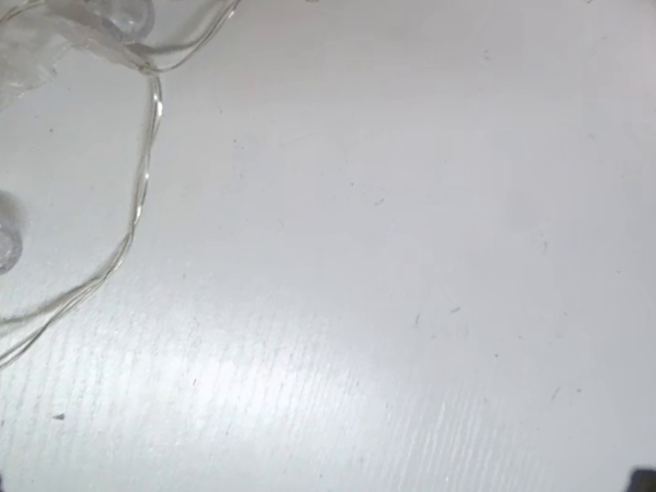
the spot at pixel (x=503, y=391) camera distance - 0.284 m.
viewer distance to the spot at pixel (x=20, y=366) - 0.201 m.
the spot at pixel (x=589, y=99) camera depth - 0.261 m.
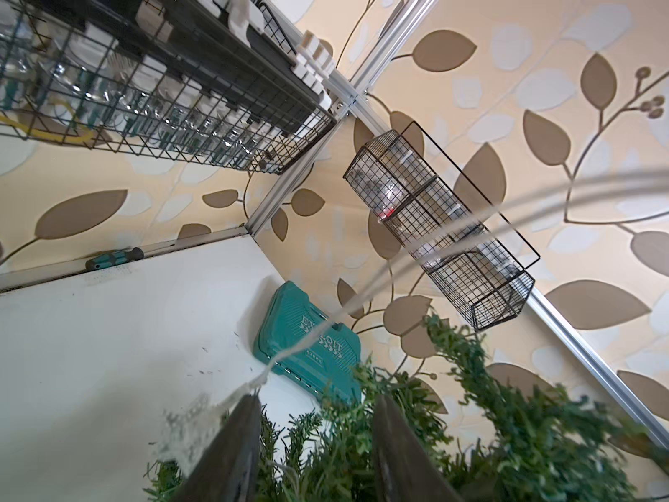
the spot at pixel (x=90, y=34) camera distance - 0.119 m.
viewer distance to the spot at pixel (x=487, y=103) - 0.563 m.
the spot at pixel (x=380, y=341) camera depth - 0.747 m.
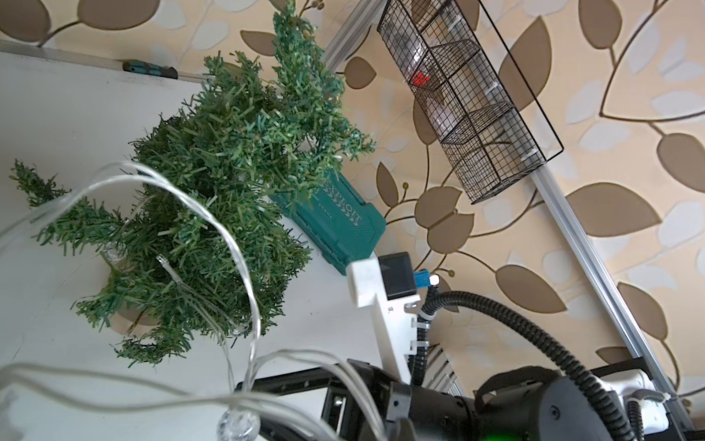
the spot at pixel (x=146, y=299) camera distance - 0.293 m.
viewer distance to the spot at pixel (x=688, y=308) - 0.503 m.
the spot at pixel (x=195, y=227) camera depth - 0.254 m.
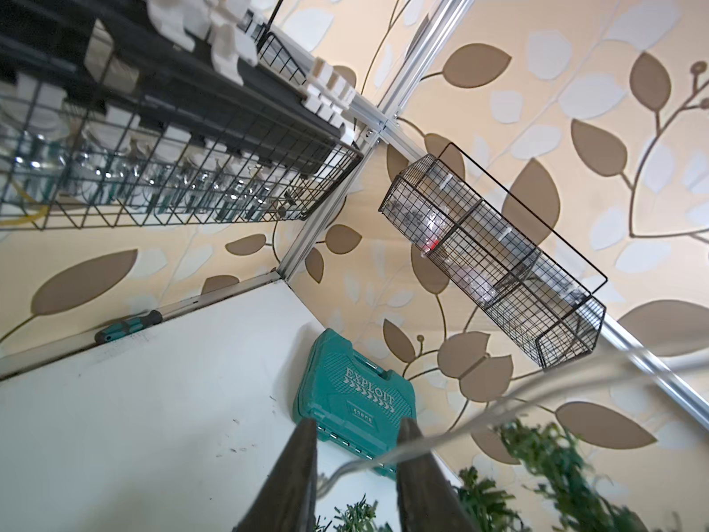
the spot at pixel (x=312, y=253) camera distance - 0.775 m.
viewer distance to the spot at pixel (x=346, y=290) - 0.751 m.
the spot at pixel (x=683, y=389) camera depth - 0.481 m.
